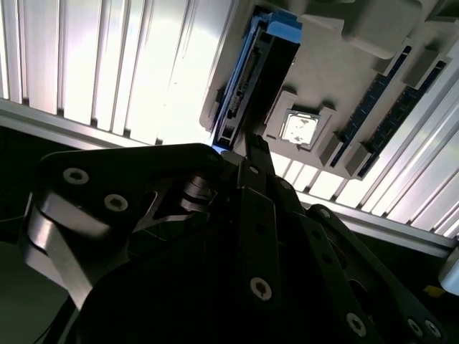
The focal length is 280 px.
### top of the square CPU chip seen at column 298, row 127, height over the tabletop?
21 millimeters.

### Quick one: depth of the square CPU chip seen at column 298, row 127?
308 millimeters.

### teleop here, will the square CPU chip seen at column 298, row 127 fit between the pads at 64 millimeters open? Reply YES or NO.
YES.

